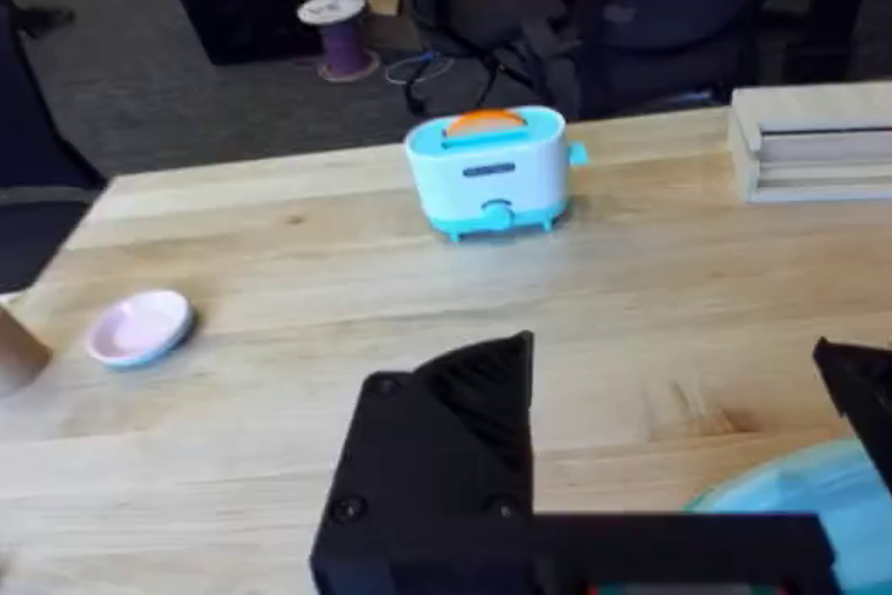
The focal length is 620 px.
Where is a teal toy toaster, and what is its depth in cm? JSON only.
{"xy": [491, 155], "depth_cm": 52.1}
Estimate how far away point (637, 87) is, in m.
1.49
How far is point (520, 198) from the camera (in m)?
0.55
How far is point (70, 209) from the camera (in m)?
1.78
